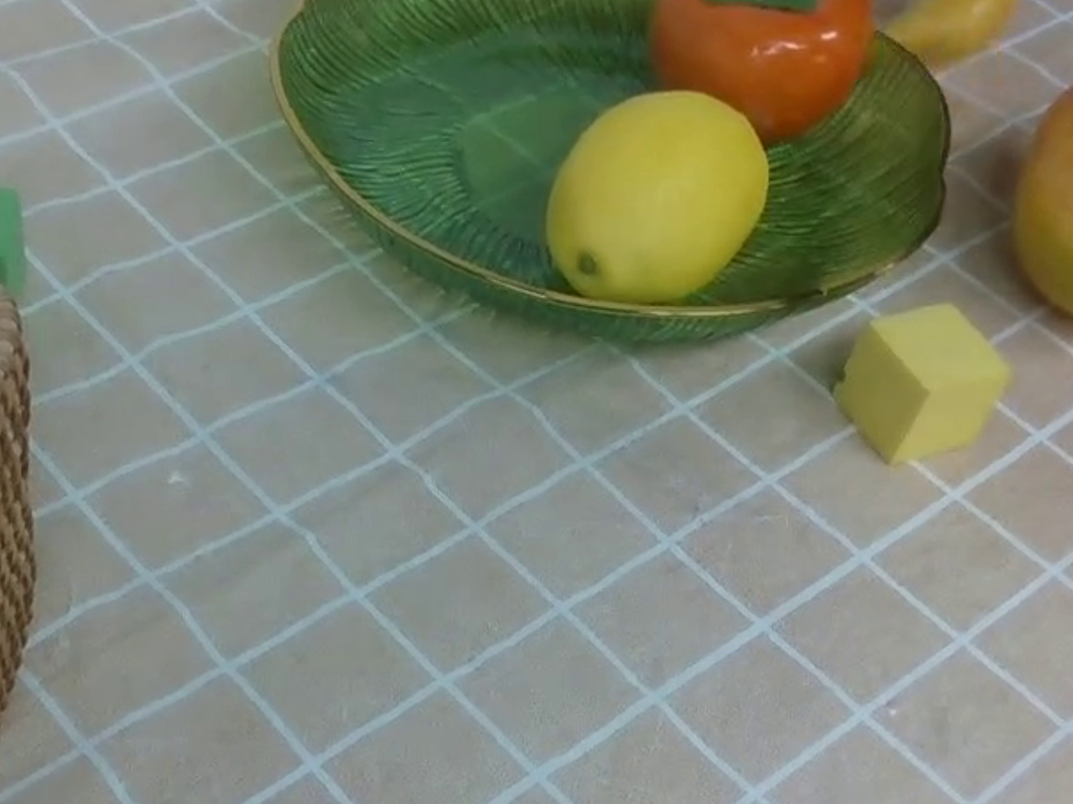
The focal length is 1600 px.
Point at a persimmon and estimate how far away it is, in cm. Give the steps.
Location: (762, 30)
Edge pixels: (652, 55), (864, 55)
Size in the image = 864 − 652 = 212 px
True size ≈ 7.8 cm
Depth = focal length × true size / size in the image = 1600 × 7.8 / 212 = 58.9 cm
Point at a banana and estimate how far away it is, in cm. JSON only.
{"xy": [949, 22], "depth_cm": 66.5}
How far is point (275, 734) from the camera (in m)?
0.450
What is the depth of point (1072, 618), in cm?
51.5
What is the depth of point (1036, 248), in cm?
57.5
